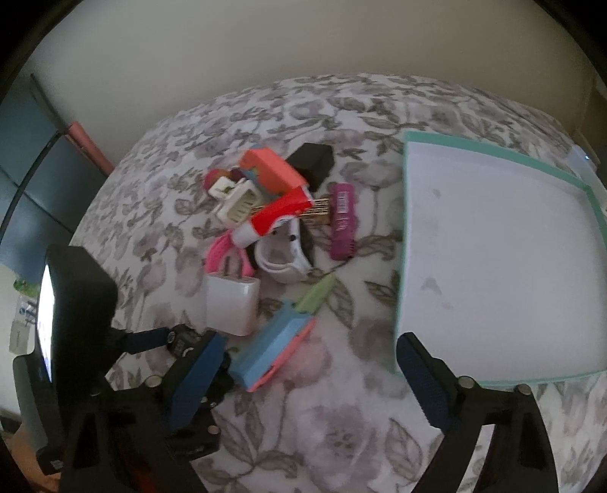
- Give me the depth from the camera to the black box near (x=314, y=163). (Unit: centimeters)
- 21.3 cm
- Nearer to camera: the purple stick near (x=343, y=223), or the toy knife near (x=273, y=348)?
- the toy knife
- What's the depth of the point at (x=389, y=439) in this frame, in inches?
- 4.8 in
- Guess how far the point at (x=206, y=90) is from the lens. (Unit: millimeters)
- 510 mm
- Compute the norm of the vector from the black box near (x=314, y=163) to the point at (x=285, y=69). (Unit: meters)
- 0.440 m
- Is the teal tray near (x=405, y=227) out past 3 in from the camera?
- yes
